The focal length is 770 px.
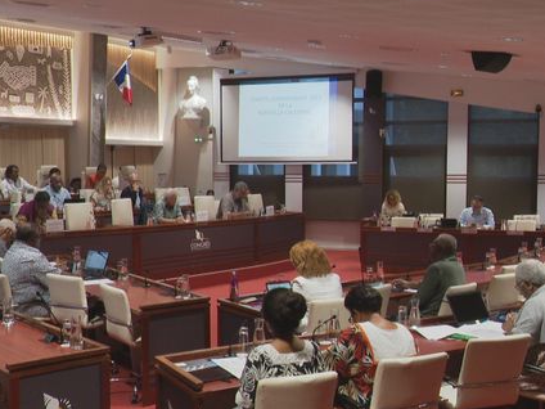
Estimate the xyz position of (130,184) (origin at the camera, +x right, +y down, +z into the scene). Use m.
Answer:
(-2.08, -0.29, 11.15)

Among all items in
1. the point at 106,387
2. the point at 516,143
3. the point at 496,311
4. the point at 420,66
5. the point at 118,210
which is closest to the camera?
the point at 106,387

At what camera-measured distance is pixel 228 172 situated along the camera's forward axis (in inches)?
628

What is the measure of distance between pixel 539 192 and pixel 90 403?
10.9 m

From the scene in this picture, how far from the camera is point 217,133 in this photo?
1591cm

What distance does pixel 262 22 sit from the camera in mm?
6713

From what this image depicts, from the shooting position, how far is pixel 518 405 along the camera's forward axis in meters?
5.12

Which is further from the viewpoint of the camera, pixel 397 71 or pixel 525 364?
pixel 397 71

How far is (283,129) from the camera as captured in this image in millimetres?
14864

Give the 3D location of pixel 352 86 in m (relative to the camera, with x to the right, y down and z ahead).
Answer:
(1.48, -2.17, 14.24)

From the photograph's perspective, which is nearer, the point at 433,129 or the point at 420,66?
the point at 420,66

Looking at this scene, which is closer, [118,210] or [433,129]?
[118,210]

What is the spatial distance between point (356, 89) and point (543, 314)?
10.5 meters

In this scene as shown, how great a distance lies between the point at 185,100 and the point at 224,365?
12.7 metres

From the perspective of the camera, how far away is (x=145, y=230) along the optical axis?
31.0 ft

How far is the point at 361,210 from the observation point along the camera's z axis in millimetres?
14492

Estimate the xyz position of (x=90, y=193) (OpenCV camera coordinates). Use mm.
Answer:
(-2735, -164, 11438)

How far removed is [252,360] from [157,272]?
6484 millimetres

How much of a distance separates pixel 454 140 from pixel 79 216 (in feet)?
24.6

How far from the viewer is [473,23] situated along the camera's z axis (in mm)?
5441

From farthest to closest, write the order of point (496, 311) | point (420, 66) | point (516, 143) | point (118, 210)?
1. point (516, 143)
2. point (420, 66)
3. point (118, 210)
4. point (496, 311)

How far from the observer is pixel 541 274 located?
451cm

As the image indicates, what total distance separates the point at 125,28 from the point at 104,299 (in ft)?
15.6
